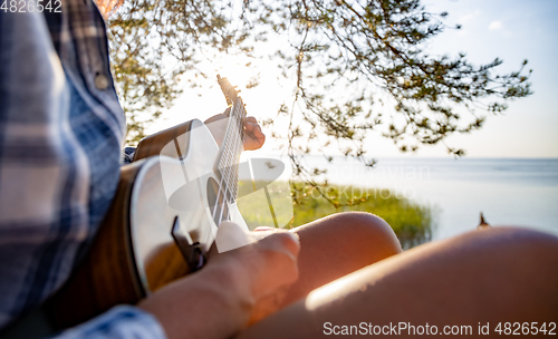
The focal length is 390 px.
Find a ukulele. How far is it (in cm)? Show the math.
Location: (160, 216)
Edge pixels: (61, 328), (244, 109)
Span in the image = √((244 − 61)² + (328 − 109)²) = 285 px
Physical span ≈ 37.5 cm
Depth = focal length × physical span / span in the image = 390 × 37.5 / 285 = 51.3 cm
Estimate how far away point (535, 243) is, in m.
0.417
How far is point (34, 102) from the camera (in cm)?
35.9
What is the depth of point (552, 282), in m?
0.399
